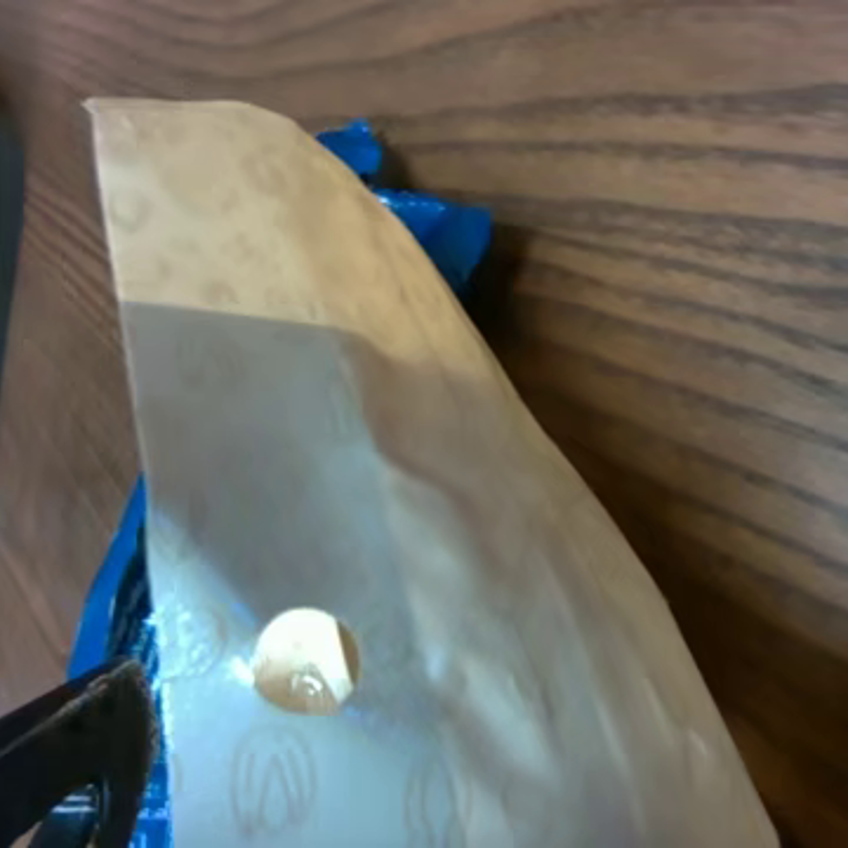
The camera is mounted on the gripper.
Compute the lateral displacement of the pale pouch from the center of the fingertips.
left by 13 mm
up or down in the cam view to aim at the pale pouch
up
